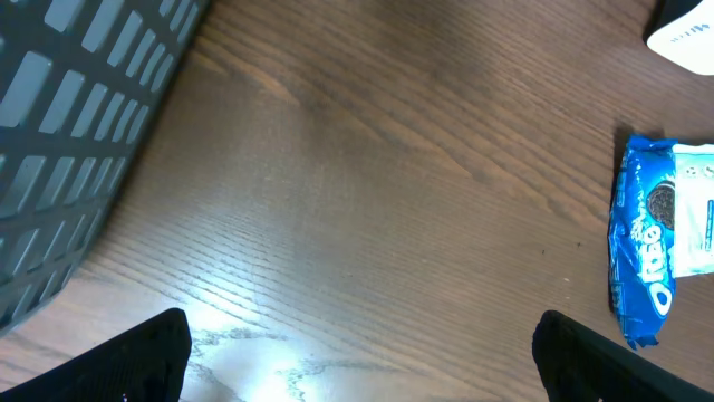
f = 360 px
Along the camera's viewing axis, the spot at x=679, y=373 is 15.0 inches out.
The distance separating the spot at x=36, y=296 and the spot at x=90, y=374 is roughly 8.4 inches.
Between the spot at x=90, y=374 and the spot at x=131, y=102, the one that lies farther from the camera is the spot at x=131, y=102.
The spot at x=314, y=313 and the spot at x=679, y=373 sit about 15.6 inches from each other.
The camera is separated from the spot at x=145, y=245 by 10.8 inches.
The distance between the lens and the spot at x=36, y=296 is 8.5 inches.
